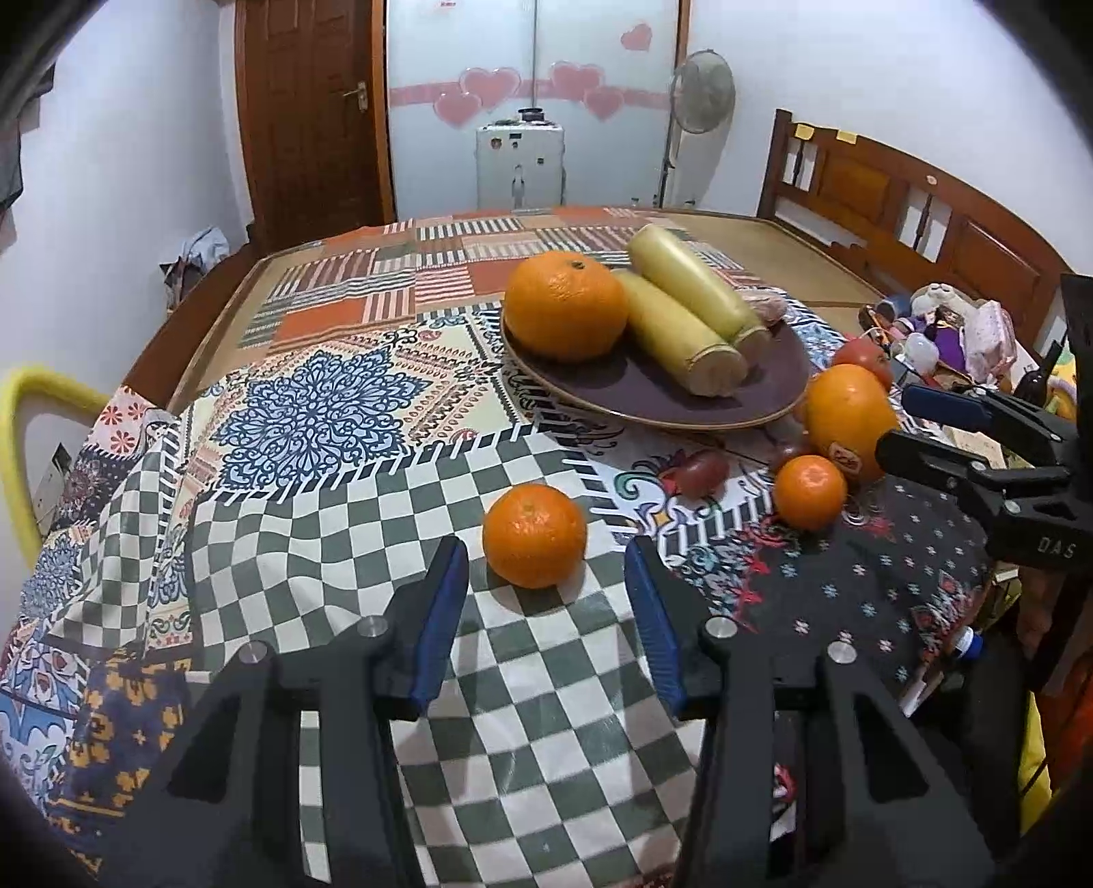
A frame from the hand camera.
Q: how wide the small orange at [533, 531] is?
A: 3.5 cm
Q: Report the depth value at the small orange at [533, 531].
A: 13.3 cm
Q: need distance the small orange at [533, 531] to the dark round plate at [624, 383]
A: 11.6 cm
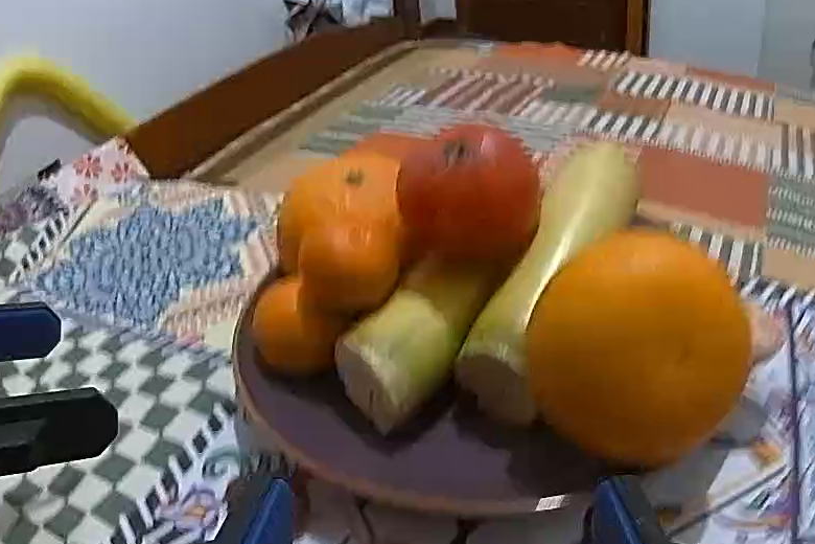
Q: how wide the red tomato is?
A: 4.6 cm
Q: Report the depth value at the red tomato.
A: 19.7 cm
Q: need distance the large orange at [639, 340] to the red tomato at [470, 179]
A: 7.8 cm
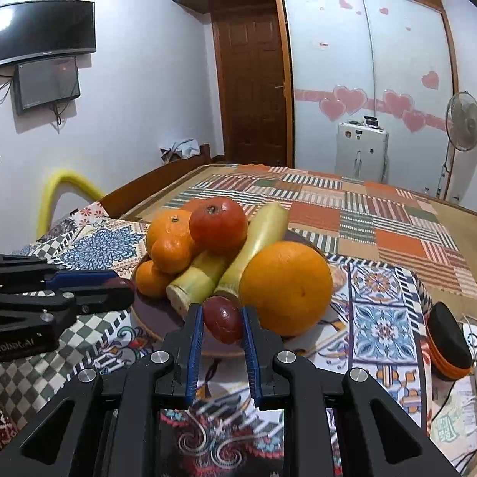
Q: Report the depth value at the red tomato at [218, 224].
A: 18.3 cm
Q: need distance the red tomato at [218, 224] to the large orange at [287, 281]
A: 7.4 cm
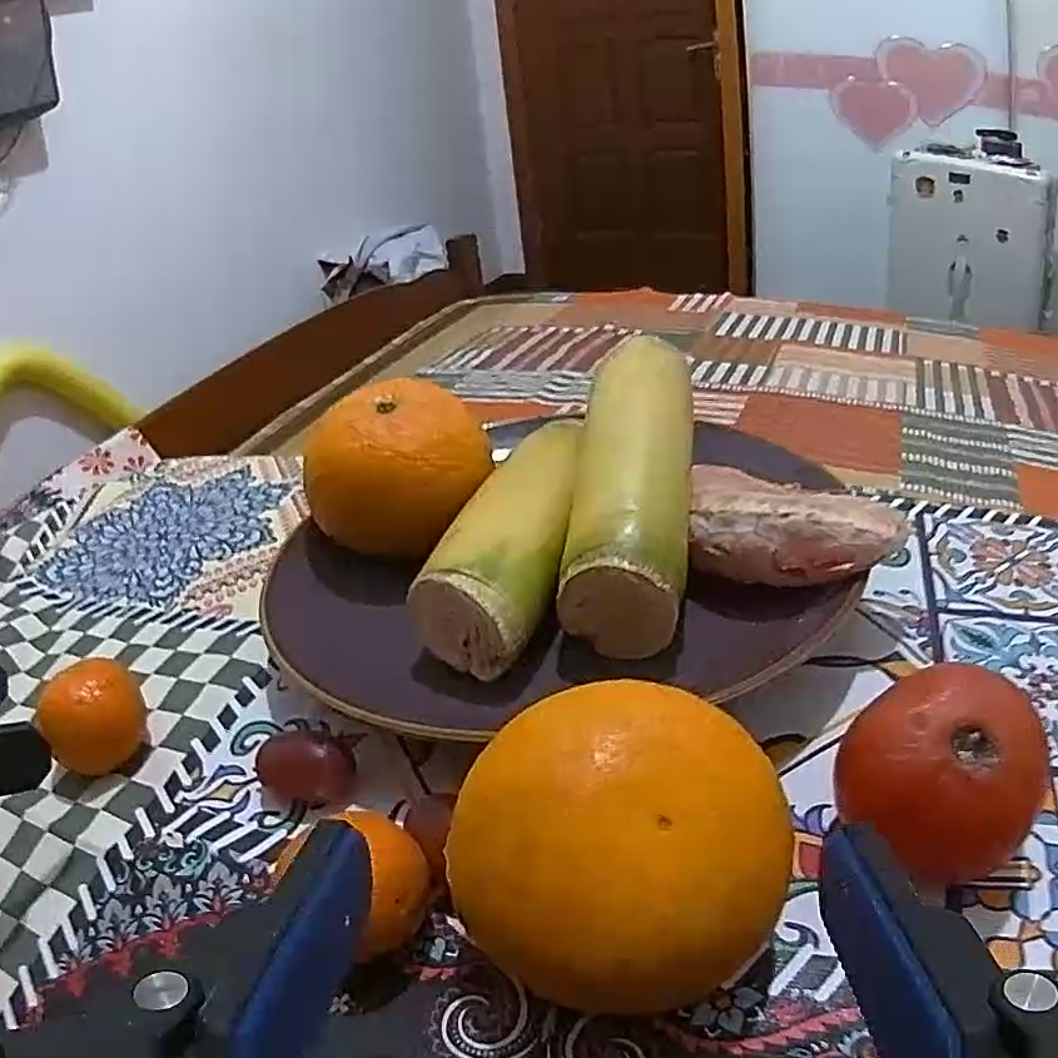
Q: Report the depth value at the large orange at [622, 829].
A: 12.2 cm
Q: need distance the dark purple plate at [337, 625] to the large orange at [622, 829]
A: 14.2 cm
